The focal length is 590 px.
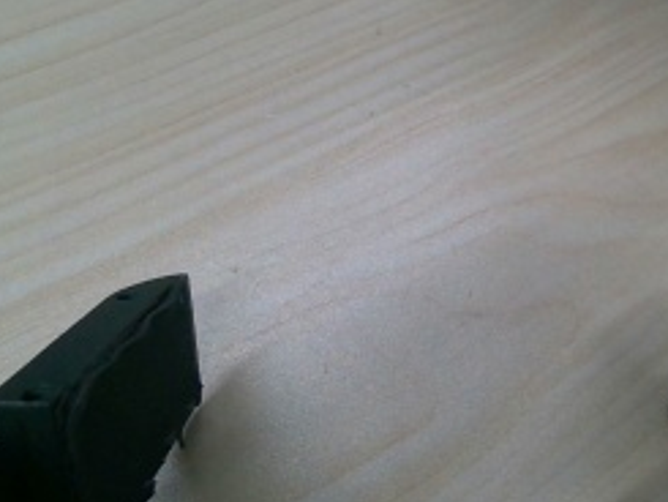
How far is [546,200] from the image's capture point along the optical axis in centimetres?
11.8

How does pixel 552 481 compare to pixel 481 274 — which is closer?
pixel 552 481

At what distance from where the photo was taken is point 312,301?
4.40 inches

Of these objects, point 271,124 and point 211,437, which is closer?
point 211,437

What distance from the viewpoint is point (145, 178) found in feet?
0.432

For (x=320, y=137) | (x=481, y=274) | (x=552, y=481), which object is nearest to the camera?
(x=552, y=481)

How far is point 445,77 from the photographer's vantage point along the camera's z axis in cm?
13.8

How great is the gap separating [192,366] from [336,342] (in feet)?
0.092

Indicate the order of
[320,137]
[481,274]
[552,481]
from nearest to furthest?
1. [552,481]
2. [481,274]
3. [320,137]

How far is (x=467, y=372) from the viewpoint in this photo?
101 millimetres

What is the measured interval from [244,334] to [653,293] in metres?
0.076

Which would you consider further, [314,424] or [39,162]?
[39,162]

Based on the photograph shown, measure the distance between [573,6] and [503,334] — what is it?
0.305 feet

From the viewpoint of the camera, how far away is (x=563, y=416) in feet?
0.313

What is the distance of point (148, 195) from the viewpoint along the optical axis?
129 mm

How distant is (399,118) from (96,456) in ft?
0.310

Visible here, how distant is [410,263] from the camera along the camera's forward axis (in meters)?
0.114

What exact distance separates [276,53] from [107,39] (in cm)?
4.4

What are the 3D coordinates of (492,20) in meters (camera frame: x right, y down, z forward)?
(0.040, -0.057, 0.147)

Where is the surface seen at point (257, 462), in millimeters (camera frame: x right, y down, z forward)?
(-12, 35, 97)

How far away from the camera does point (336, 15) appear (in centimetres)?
15.3

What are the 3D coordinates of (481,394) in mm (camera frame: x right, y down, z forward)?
(25, 25, 99)
